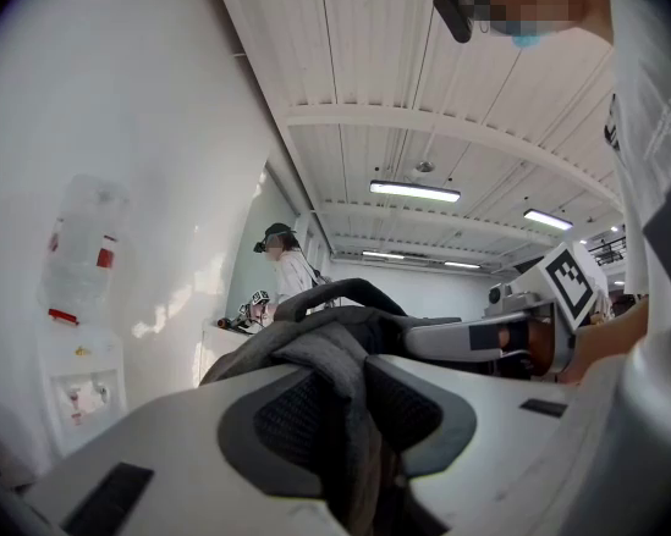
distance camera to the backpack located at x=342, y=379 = 95 mm
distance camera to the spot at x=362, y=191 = 2769 mm
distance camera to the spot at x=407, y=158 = 1926 mm
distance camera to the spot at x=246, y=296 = 1833 mm
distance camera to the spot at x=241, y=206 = 1435 mm
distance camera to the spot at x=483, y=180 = 1902 mm
